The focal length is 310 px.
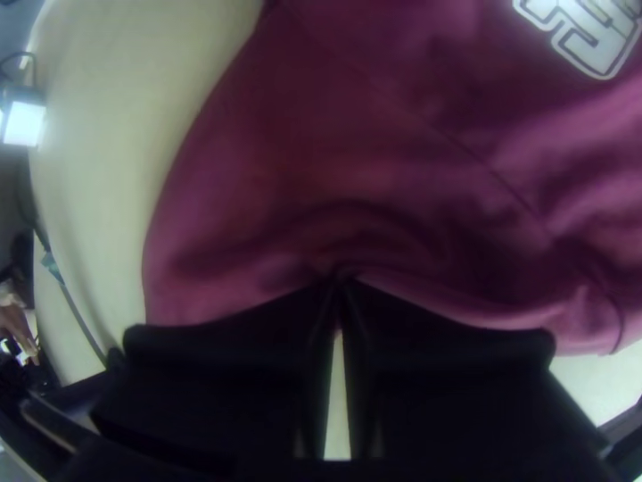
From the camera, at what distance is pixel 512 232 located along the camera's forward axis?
9.6cm

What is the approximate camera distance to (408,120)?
0.103 meters

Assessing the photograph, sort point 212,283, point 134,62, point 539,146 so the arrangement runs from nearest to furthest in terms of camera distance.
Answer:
1. point 539,146
2. point 212,283
3. point 134,62

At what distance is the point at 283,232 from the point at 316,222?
14 millimetres

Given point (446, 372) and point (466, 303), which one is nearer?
point (446, 372)

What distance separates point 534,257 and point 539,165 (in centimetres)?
3.4

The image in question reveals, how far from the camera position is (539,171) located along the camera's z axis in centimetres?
8.8

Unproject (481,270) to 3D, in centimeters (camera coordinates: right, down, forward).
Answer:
(5.8, 1.2, 10.2)

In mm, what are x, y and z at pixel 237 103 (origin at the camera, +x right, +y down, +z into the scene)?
(-38, -60, 122)

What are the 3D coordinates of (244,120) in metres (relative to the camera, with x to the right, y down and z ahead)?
(-0.034, -0.051, 0.122)

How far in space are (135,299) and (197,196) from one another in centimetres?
10.0

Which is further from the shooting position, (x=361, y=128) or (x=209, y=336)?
(x=361, y=128)

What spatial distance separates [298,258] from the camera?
0.120 meters

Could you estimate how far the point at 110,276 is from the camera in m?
0.187

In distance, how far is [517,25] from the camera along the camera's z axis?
0.079 metres

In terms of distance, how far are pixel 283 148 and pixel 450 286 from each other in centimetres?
8.4

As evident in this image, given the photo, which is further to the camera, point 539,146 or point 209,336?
point 539,146

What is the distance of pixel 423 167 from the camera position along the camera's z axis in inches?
4.05

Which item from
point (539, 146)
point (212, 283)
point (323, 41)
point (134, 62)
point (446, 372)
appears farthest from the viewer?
point (134, 62)

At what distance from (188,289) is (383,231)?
0.100 metres

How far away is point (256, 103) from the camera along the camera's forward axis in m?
0.120

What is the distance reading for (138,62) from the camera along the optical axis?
0.510 feet

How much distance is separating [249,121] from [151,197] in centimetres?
8.2
